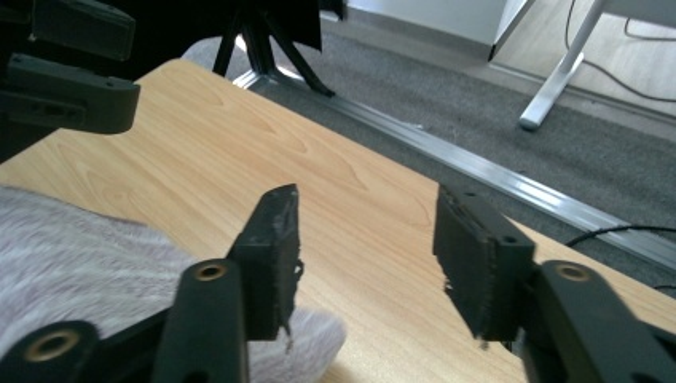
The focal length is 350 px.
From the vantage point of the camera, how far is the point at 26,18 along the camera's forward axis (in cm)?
16.3

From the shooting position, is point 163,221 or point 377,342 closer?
point 377,342

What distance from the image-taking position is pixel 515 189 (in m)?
1.088

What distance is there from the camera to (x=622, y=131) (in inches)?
47.41

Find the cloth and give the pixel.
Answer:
[96,264]

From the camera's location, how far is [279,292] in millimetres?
74

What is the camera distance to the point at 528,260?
0.228 ft

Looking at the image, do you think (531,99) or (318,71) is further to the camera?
(318,71)

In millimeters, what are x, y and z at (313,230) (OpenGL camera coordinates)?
(-23, -37, -328)

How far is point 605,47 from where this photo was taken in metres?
1.473

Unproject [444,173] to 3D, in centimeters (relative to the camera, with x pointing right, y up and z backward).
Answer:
(35.4, 6.0, -114.9)

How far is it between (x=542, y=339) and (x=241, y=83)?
1.607 metres

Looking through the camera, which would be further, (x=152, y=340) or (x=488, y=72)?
(x=488, y=72)

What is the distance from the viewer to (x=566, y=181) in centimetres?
110.2

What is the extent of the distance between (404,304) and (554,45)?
1.669m

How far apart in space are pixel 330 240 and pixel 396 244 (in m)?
0.060

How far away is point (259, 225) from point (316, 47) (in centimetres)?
140.4

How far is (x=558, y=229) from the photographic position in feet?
3.314
